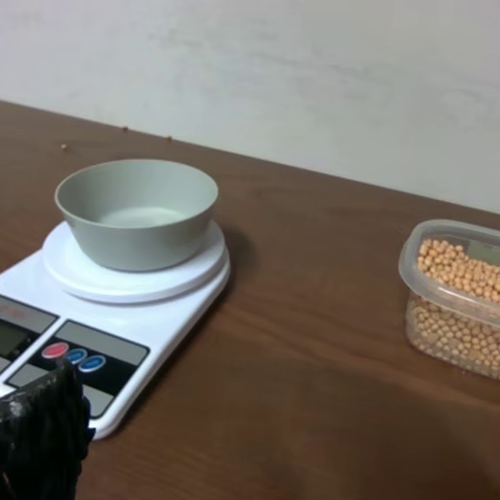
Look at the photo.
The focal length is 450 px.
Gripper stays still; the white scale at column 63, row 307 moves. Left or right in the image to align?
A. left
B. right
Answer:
B
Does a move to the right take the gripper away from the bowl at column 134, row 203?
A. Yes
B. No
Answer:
A
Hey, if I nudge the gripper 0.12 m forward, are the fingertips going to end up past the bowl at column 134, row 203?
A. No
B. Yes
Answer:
A
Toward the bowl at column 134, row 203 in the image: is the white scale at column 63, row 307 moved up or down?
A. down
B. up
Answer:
B
